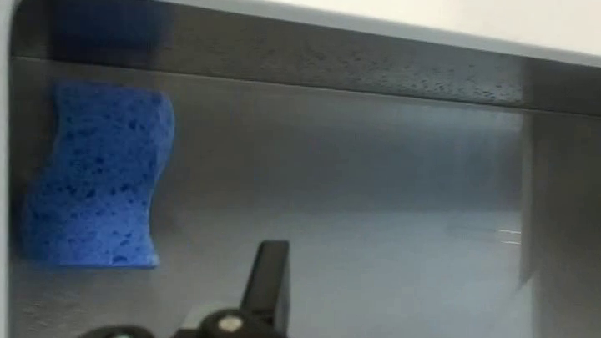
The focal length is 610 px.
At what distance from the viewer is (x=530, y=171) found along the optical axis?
1.822 feet

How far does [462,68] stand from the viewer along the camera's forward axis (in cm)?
37.0

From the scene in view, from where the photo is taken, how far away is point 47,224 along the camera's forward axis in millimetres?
373

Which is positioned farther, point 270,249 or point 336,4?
point 336,4

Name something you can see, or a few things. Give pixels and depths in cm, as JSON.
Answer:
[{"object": "blue sponge", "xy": [99, 179], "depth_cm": 38.1}, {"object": "steel sink", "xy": [334, 151], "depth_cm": 47.3}]

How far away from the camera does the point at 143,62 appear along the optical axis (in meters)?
0.383

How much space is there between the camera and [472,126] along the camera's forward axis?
1.739ft

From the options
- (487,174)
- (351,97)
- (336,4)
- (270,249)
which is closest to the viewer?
(270,249)

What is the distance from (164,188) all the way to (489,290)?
298mm

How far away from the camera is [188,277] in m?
0.422

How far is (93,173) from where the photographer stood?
0.379 m

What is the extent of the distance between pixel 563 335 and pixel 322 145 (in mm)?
309

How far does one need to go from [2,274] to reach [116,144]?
175 millimetres

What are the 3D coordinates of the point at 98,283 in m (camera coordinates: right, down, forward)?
(-0.130, 0.074, 0.400)

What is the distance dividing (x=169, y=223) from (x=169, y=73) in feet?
0.332

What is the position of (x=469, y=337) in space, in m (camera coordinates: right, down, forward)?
(0.148, 0.147, 0.520)

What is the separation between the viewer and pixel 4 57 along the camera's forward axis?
0.730 feet

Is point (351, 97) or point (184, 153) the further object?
point (351, 97)
